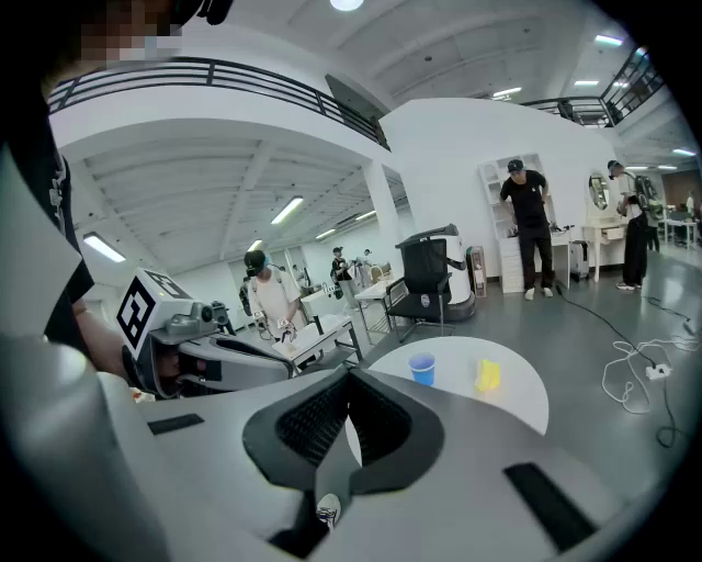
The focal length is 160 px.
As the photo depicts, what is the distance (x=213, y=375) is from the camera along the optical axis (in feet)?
0.329

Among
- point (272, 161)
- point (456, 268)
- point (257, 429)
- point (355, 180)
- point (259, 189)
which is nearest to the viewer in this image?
point (257, 429)

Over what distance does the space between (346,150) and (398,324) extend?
2.377 metres

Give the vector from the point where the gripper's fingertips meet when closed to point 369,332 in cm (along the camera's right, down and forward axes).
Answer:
(26.1, 61.8, 229.1)

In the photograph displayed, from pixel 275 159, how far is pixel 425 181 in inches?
94.40

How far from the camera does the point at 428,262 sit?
1559mm

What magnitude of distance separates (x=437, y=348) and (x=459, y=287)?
1.365 meters

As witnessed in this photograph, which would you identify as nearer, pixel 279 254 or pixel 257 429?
pixel 257 429

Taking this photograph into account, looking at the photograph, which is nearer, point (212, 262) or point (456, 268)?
point (456, 268)

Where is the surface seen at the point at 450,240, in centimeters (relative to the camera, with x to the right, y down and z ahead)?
(100.6, -47.1, 151.6)

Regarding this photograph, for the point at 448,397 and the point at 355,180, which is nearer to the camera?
the point at 448,397

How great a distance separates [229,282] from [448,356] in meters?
5.988

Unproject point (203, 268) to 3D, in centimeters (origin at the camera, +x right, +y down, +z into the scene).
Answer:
(-459.4, -57.4, 408.4)

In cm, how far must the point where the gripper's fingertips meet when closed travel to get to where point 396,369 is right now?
45.8

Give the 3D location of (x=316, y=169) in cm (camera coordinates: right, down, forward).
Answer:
(-58.6, -193.4, 236.0)

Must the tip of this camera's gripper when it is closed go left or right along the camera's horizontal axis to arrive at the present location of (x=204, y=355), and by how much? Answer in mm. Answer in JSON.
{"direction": "left", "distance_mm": 115}

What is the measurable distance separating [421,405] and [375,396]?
0.026m

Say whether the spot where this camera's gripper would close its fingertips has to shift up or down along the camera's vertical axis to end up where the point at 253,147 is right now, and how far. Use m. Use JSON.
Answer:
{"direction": "up", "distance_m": 1.650}

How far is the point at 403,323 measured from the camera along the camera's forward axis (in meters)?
2.087

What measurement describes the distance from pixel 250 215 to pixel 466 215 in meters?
4.145

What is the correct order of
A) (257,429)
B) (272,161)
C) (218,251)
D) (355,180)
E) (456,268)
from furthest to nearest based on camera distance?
(218,251) → (355,180) → (272,161) → (456,268) → (257,429)

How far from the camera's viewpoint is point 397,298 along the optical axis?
2273mm

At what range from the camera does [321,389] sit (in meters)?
0.081

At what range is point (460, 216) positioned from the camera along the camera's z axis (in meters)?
2.318

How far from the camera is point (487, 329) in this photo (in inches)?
54.26

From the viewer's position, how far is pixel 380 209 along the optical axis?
2336mm

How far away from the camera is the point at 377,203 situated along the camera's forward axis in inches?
91.61
